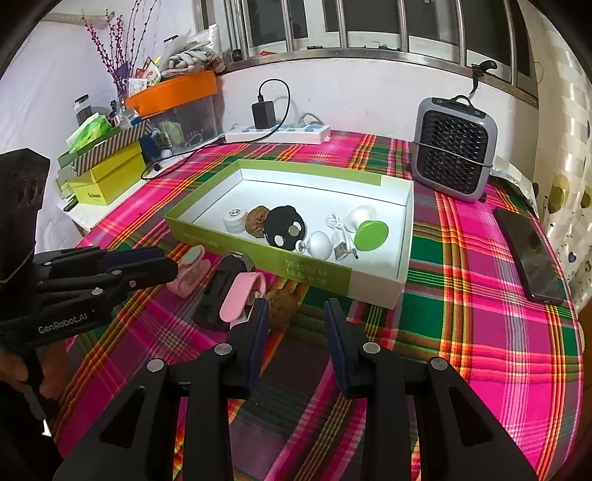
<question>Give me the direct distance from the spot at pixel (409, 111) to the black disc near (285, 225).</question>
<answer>Just about 43 cm.</answer>
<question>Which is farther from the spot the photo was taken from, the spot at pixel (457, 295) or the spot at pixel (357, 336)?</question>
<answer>The spot at pixel (457, 295) is deeper.</answer>
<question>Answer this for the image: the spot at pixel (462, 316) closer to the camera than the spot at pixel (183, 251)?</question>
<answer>Yes</answer>
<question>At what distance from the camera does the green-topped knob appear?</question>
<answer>Close to 18 cm.</answer>
